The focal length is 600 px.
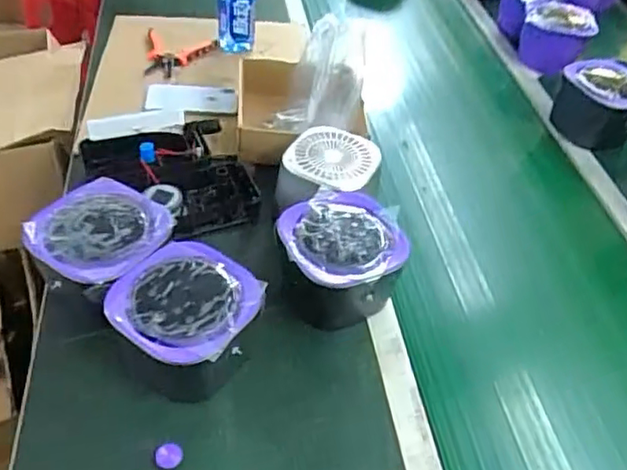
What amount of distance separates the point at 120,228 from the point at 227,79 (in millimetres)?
480

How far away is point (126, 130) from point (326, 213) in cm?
34.2

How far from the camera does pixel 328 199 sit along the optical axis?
2.509 feet

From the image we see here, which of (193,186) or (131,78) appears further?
(131,78)

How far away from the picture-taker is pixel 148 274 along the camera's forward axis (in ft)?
2.135

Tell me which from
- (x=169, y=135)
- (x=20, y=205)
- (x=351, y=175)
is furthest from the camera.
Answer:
(x=20, y=205)

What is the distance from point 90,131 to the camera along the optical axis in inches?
33.57

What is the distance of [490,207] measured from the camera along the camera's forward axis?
109.6cm

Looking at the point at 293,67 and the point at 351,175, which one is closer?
the point at 351,175

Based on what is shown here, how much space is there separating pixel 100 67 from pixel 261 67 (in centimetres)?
28.2

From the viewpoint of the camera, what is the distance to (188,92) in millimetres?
1067

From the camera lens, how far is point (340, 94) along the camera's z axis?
3.047 ft

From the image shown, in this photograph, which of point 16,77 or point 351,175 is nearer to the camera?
point 351,175

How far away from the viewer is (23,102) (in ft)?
3.647

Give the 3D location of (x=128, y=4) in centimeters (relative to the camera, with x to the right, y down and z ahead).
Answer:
(-46.8, -58.4, 151.3)

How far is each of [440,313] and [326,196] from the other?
16.36 inches

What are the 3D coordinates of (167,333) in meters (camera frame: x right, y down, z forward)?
(-0.146, 0.099, 0.602)

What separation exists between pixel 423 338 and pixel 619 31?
1021 millimetres

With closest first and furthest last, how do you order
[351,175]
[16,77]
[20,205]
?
[351,175] → [20,205] → [16,77]

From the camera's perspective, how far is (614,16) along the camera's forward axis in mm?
1492

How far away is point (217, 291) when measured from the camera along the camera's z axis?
2.105ft

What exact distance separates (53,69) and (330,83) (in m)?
0.539

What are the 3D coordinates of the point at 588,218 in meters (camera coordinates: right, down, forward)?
(0.467, -0.029, 1.016)
